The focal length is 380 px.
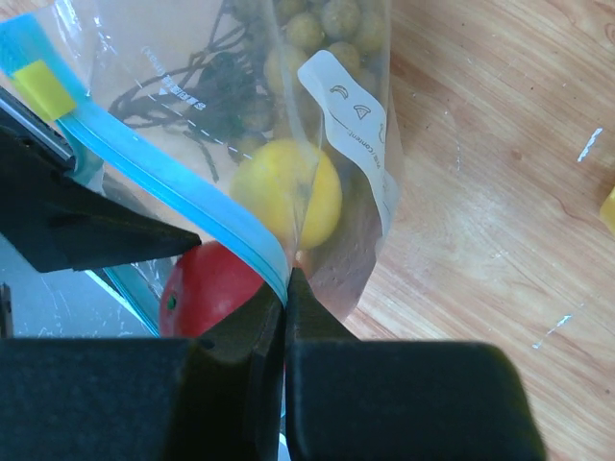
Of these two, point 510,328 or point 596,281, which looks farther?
point 510,328

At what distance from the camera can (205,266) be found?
0.18m

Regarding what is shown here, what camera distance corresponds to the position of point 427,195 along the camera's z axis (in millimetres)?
322

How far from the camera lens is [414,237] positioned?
335 millimetres

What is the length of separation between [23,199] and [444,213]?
29.1cm

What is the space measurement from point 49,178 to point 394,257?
277mm

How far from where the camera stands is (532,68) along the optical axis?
27.4 centimetres

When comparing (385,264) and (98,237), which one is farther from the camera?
(385,264)

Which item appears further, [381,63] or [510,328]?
[510,328]

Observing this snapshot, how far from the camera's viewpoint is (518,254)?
309mm

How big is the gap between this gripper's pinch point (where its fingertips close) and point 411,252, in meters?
0.22

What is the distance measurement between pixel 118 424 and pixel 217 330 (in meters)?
0.06

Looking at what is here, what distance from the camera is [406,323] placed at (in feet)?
1.17

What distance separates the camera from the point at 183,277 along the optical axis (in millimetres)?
188

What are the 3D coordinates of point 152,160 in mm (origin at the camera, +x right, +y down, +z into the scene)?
(-49, -21, 119)

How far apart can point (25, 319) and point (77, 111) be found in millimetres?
588

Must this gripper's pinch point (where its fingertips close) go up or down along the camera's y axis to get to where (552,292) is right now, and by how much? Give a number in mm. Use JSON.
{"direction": "down", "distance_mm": 34}

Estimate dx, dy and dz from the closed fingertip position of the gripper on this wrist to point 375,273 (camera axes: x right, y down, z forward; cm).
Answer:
(7.3, 2.3, 20.7)

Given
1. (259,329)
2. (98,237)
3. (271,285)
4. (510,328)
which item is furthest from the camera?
(510,328)

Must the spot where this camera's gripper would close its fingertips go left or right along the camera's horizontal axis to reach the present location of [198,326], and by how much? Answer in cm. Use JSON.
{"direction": "left", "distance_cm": 4.2}

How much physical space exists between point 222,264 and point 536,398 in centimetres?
32.3

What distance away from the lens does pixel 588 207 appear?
0.28 meters

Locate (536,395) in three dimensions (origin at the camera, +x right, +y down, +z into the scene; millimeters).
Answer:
(209, 150, 332)

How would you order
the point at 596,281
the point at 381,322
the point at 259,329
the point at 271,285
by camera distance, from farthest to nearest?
the point at 381,322
the point at 596,281
the point at 271,285
the point at 259,329

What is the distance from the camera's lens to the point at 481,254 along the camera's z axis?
1.045 feet

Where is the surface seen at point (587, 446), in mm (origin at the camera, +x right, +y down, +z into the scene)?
(250, 193, 328)

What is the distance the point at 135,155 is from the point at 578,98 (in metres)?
0.30
